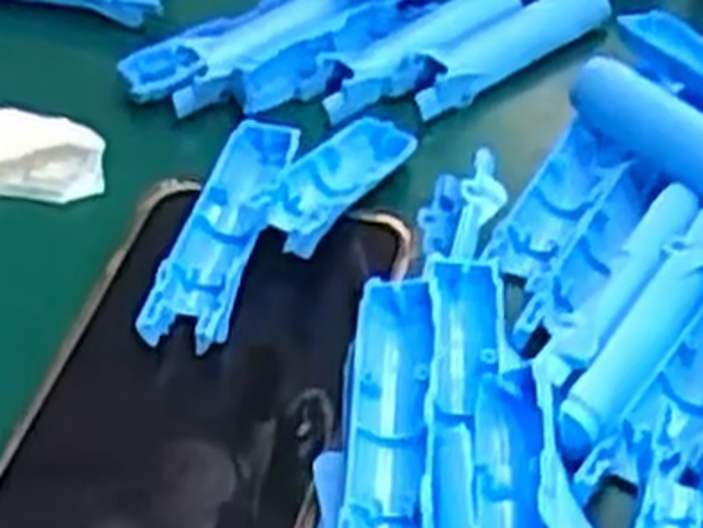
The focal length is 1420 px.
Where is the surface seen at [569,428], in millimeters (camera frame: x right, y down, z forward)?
(48, 36, 315)

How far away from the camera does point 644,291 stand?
34.1 cm

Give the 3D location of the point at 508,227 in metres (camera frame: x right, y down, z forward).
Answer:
(0.040, -0.010, 0.369)

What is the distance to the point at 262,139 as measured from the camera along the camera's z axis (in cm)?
38.2

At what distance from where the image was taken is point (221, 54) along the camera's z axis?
0.417 metres

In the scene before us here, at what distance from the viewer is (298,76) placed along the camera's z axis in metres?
0.420

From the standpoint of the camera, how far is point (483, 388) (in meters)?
0.312

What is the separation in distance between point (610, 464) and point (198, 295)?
105 millimetres

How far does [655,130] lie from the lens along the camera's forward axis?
388 mm

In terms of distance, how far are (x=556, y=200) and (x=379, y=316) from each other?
87 millimetres

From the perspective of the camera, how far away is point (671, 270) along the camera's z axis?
347 millimetres

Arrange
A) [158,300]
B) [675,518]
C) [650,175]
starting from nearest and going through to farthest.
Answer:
[675,518] < [158,300] < [650,175]

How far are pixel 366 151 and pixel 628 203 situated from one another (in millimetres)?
72

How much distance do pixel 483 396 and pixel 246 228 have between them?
0.251 ft

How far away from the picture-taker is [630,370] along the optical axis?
0.326 m

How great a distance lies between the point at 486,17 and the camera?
445 millimetres

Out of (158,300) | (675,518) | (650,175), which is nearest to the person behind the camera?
(675,518)

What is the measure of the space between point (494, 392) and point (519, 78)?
0.490 ft

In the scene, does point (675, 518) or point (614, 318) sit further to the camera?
point (614, 318)

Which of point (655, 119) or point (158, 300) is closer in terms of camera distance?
point (158, 300)

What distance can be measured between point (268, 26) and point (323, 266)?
0.095m

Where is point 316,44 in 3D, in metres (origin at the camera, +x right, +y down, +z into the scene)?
(-0.010, -0.065, 0.422)

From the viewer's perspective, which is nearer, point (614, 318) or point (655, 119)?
point (614, 318)
